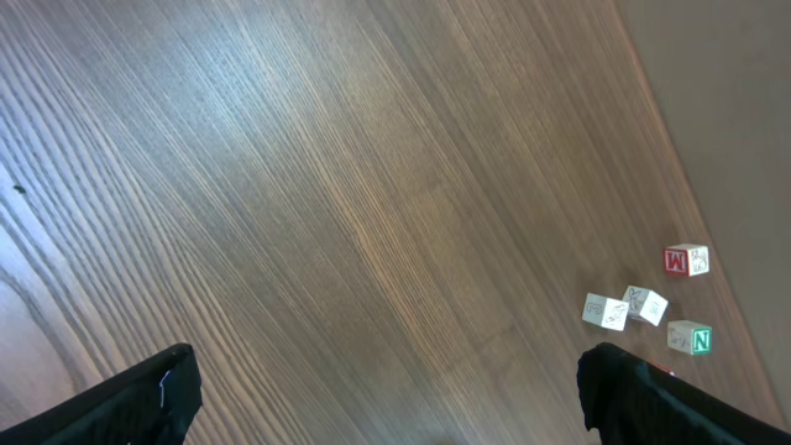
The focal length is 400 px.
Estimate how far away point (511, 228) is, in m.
0.408
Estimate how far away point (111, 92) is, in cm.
30.4
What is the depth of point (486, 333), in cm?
40.1
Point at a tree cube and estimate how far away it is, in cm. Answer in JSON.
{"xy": [647, 303], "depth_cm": 42.3}
